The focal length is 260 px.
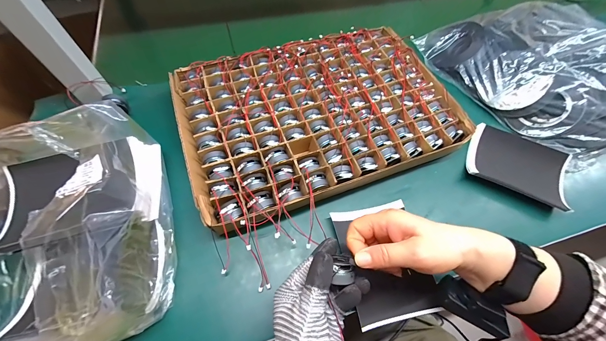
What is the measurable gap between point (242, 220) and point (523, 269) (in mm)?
283

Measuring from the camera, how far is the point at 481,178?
390 mm

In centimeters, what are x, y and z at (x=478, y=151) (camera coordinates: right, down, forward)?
(28.3, -3.1, 41.4)

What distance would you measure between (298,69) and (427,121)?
229 mm

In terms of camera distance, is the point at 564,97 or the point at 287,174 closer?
the point at 287,174

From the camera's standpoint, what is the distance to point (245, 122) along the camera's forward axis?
38.4 cm

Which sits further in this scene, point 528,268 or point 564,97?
point 564,97

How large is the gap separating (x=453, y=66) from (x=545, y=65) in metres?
0.136

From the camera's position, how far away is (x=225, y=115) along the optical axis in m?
0.391

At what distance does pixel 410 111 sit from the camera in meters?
0.418

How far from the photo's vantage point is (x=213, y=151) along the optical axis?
36.5cm

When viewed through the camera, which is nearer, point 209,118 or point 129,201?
point 129,201

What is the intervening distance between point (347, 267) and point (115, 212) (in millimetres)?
232

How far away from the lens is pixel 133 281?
0.836 feet

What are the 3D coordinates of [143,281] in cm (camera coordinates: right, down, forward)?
(-16.5, 11.5, 26.7)

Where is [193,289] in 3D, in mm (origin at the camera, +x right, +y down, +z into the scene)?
(-142, 155, 335)

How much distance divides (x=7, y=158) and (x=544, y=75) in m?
0.771

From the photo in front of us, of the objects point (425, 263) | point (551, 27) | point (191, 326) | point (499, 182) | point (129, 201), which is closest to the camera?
point (425, 263)

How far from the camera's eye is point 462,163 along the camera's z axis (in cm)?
41.5

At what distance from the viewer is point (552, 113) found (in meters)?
0.424

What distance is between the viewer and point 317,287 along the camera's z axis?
24.3cm

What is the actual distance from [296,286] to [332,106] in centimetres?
27.0

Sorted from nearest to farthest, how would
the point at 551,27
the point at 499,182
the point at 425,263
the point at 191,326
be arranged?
the point at 425,263
the point at 191,326
the point at 499,182
the point at 551,27
